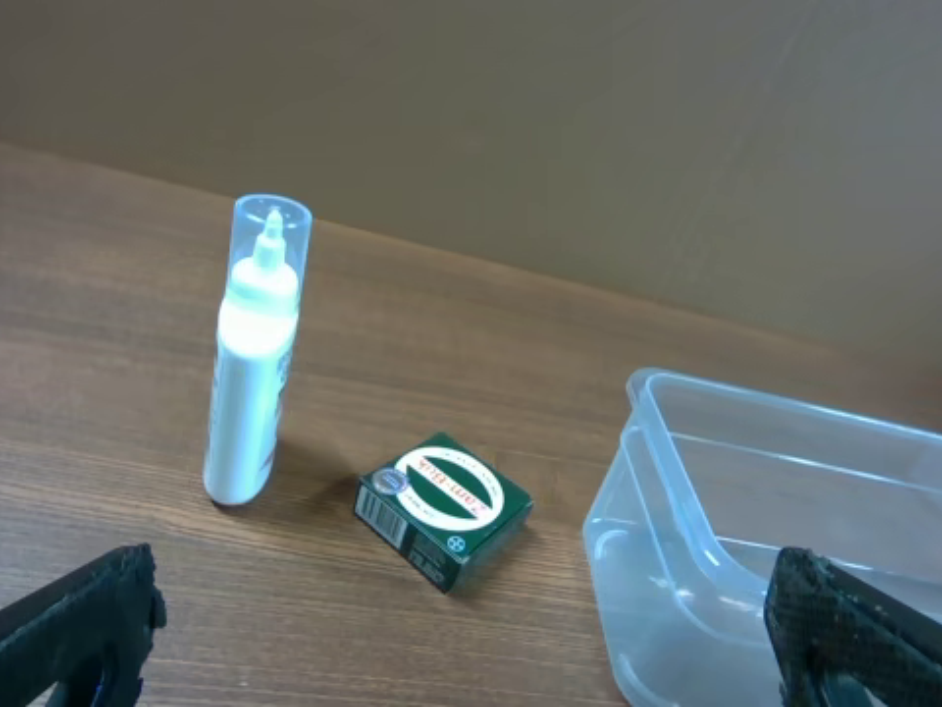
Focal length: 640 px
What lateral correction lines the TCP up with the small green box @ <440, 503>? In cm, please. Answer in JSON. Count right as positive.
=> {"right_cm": -1.2}
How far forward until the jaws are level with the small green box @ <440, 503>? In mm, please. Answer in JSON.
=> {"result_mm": 168}
